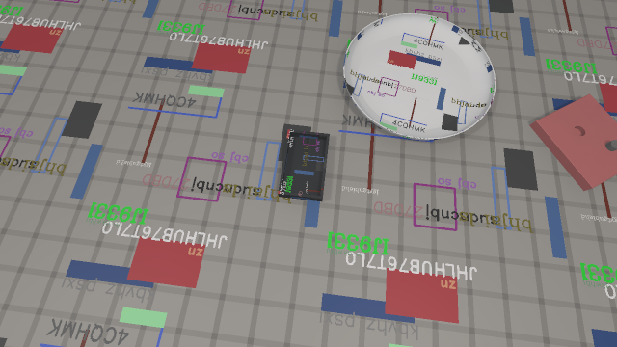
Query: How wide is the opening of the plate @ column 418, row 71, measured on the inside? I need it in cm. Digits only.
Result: 18.5
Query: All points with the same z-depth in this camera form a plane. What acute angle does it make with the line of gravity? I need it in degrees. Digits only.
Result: 70
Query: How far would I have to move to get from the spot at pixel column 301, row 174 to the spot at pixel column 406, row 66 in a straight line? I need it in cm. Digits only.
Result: 20.3
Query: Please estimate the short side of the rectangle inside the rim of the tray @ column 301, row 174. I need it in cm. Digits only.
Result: 4.3
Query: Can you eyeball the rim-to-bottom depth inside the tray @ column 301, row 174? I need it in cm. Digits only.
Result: 1.0
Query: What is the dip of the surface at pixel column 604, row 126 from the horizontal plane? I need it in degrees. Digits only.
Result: 0
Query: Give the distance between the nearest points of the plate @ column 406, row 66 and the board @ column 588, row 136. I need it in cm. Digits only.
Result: 5.7
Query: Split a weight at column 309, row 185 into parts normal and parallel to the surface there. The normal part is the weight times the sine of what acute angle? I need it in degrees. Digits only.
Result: 90
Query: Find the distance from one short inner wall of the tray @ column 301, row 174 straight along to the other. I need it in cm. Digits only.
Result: 7.3
